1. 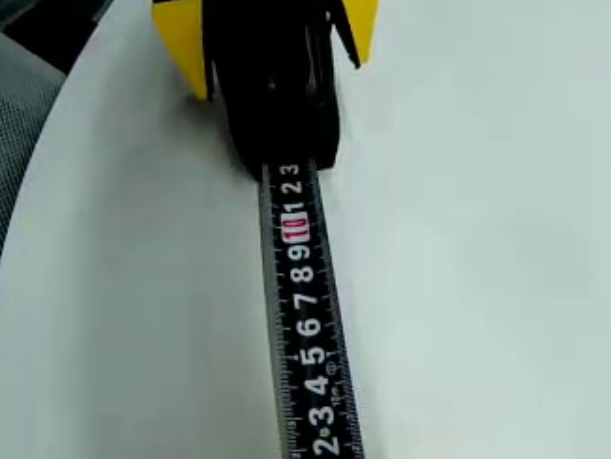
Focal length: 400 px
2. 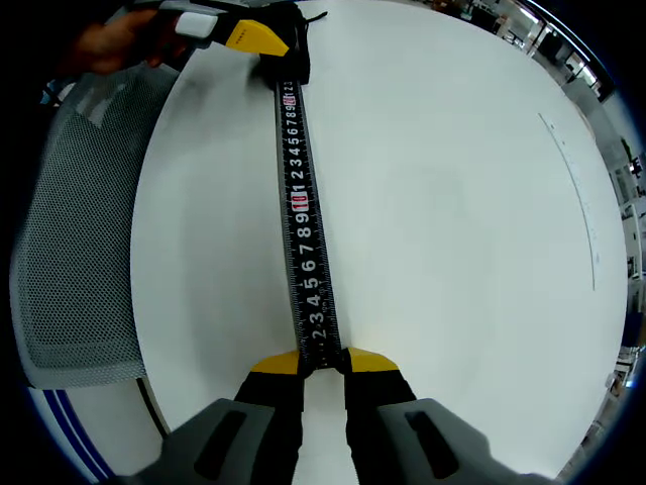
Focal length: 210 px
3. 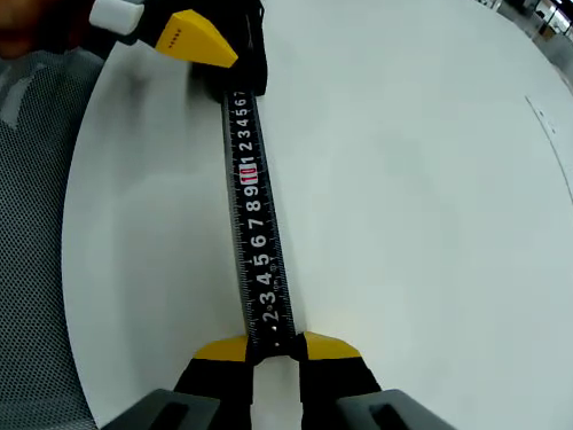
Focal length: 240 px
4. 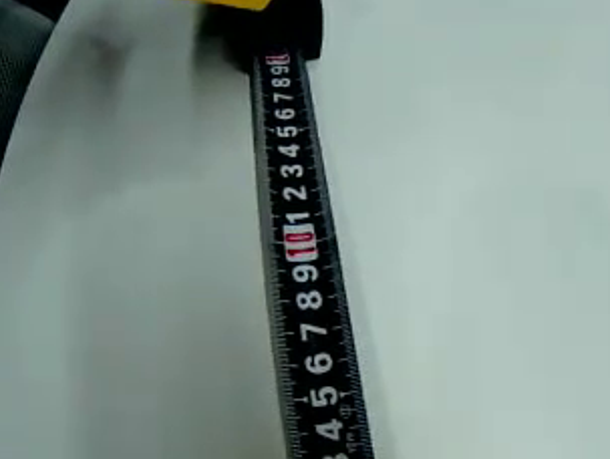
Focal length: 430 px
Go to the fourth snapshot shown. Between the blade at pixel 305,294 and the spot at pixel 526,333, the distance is 3 inches.
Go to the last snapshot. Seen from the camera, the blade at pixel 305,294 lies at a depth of 5 inches.
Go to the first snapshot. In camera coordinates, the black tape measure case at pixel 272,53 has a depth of 5 inches.
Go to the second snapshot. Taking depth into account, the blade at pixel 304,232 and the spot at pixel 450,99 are 8 inches apart.
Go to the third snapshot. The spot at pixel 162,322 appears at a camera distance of 5 inches.
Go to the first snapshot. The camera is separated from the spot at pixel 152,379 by 6 inches.
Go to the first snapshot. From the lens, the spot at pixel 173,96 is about 9 inches away.
